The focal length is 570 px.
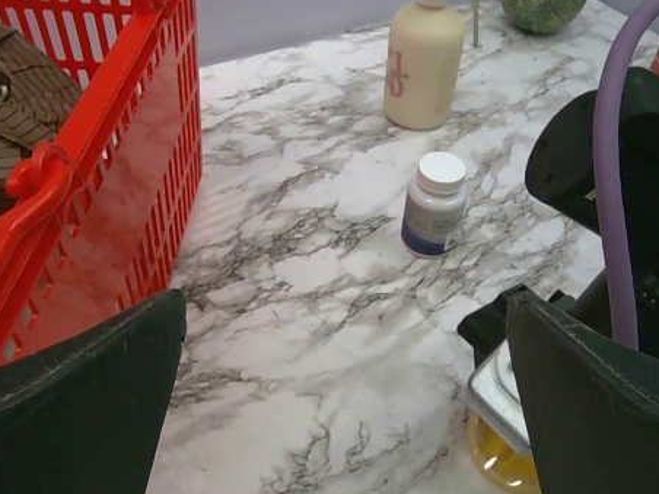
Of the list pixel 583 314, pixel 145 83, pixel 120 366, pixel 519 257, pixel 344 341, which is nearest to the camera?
pixel 120 366

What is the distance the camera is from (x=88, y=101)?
25.6cm

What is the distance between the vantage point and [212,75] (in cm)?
69.6

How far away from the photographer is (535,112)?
2.155ft

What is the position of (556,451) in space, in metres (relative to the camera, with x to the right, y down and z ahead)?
(0.045, 0.040, 0.110)

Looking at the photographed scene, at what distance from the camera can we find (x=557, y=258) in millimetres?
507

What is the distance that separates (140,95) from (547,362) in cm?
27.9

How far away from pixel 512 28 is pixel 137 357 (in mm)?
807

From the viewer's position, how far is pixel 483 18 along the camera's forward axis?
812 millimetres

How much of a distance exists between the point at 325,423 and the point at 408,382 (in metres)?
0.069

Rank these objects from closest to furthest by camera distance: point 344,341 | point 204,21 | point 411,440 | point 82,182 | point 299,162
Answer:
1. point 82,182
2. point 411,440
3. point 344,341
4. point 299,162
5. point 204,21

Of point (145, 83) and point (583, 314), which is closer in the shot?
point (583, 314)

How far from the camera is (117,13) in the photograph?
1.503ft

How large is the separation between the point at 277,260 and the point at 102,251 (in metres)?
0.213

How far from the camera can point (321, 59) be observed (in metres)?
0.727

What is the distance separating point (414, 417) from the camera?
407 millimetres

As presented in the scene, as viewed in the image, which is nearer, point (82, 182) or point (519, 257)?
point (82, 182)

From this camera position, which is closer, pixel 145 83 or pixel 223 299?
pixel 145 83

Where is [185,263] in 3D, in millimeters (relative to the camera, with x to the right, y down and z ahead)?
(-123, 14, 500)

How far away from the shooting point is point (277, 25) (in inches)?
28.73

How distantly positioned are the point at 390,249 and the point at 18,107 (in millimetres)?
323

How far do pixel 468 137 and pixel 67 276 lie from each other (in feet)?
1.548

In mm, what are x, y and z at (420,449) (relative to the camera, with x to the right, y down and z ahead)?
(63, 139, 391)
